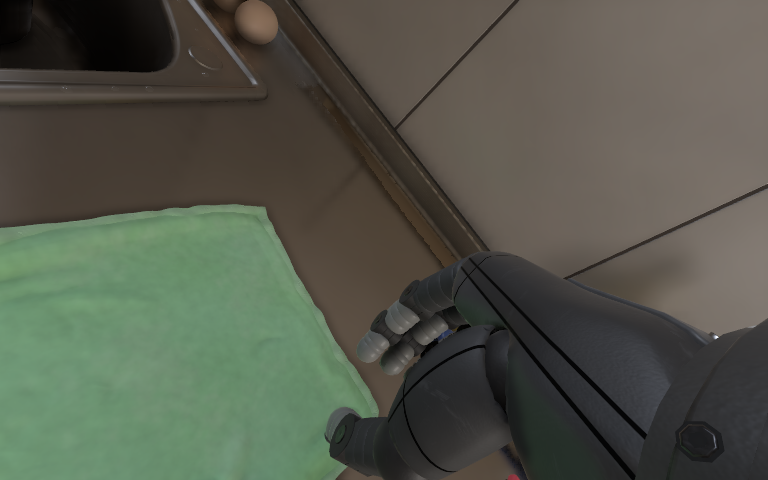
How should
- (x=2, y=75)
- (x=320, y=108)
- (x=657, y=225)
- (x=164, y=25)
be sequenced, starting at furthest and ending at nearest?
1. (x=320, y=108)
2. (x=657, y=225)
3. (x=164, y=25)
4. (x=2, y=75)

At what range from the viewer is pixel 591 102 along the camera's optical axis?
363mm

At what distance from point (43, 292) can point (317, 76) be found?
1.353 ft

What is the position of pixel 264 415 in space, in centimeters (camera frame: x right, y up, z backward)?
(-7.3, -10.8, -20.7)

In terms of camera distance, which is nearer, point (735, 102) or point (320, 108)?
point (735, 102)

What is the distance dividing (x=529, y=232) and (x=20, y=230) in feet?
1.516

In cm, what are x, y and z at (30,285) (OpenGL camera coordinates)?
(-17.6, -2.3, -16.9)

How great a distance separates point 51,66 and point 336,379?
0.546 m

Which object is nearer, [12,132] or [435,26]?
[12,132]

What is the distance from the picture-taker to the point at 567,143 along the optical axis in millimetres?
386

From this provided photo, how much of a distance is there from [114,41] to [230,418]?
0.495 metres

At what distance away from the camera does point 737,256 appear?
1.153 feet

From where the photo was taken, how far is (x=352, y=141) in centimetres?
45.7

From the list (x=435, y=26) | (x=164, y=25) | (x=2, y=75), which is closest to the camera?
(x=2, y=75)

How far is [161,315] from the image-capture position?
7.82 inches

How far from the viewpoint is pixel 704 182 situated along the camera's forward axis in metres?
0.343

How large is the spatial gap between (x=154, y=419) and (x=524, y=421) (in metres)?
0.191

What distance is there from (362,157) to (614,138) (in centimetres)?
29.1

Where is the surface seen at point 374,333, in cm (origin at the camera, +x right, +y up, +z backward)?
(-0.4, -4.3, -15.4)

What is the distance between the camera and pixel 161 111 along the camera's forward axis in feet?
0.913

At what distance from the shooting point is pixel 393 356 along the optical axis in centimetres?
16.0

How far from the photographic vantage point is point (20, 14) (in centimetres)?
39.9

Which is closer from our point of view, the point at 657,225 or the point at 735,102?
the point at 735,102
